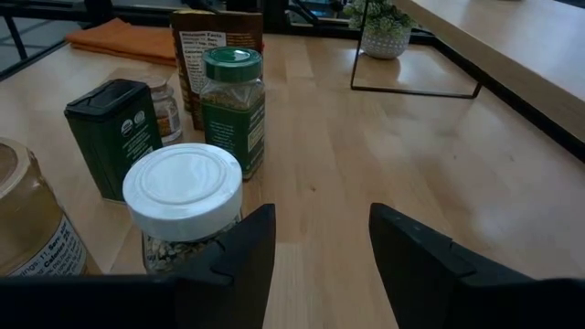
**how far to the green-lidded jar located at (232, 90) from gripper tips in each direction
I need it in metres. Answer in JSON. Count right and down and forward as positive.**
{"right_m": -0.059, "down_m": -0.030, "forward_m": 0.137}

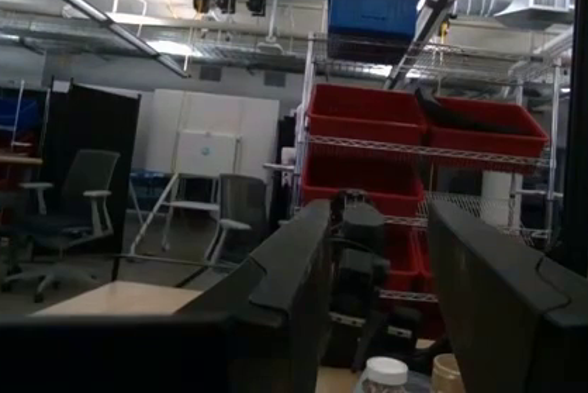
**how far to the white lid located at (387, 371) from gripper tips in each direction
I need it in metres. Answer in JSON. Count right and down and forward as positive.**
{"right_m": 0.036, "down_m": 0.332, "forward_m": 0.271}

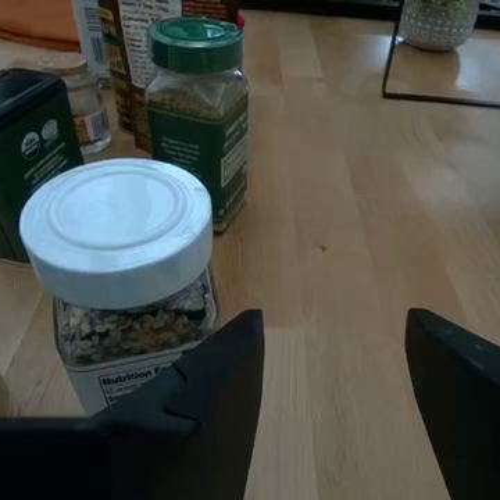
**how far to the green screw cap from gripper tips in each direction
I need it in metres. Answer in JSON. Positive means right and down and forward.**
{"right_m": -0.055, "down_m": -0.074, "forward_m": 0.130}

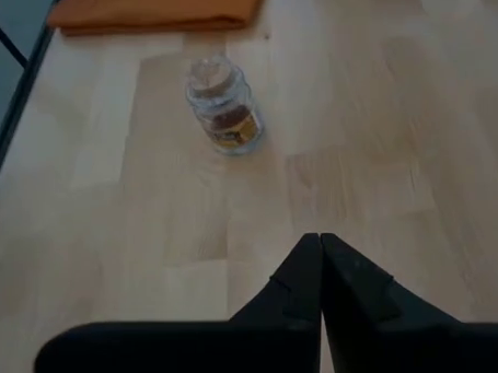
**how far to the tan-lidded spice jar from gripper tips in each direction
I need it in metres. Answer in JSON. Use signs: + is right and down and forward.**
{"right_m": -0.052, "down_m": -0.036, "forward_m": 0.125}

